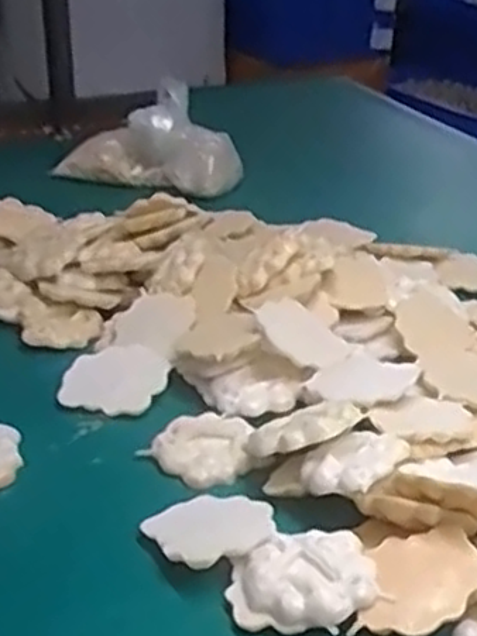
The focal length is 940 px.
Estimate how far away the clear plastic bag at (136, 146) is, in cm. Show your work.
Edges: (51, 172), (243, 171)
True size ≈ 19.1 cm
Apparent size = sqrt((243 - 51)^2 + (172 - 171)^2) = 192 px
Depth = focal length * true size / apparent size = 940 * 19.1 / 192 = 93.5 cm
